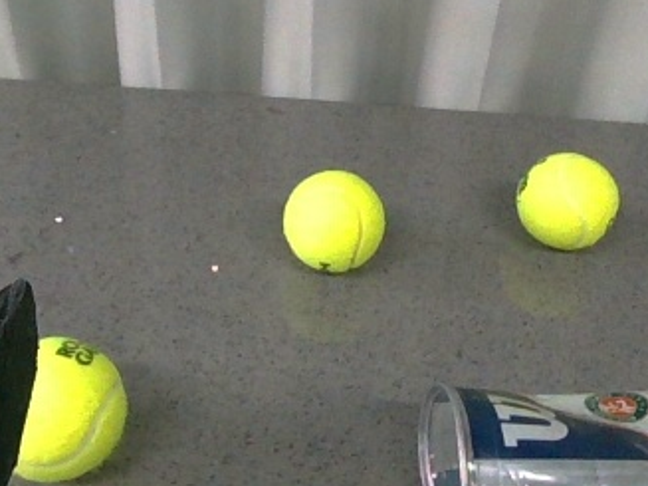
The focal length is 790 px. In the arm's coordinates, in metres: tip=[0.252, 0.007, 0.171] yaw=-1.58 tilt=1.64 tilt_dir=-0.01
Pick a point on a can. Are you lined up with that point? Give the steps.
Can: at (516, 467)
Spot straight below the gripper: below the picture
Error right in the picture ~ 0.099 m
Error up in the picture ~ 0.161 m
Picture right, in the arm's axes = (cos(yaw), sin(yaw)) = (cos(-1.58), sin(-1.58)) = (-0.009, -1.000)
Picture up, in the arm's axes = (-sin(yaw), cos(yaw)) = (1.000, -0.009)
Move = error right * picture right + error up * picture up = 0.099 * (-0.009, -1.000) + 0.161 * (1.000, -0.009) = (0.160, -0.100) m
New position = tip + move = (0.252, 0.007) + (0.160, -0.100) = (0.412, -0.093) m
Length of the move = sqrt(0.160**2 + (-0.100)**2) = 0.189 m
Lined up (within 0.02 m)? 0.189 >= 0.02, so no
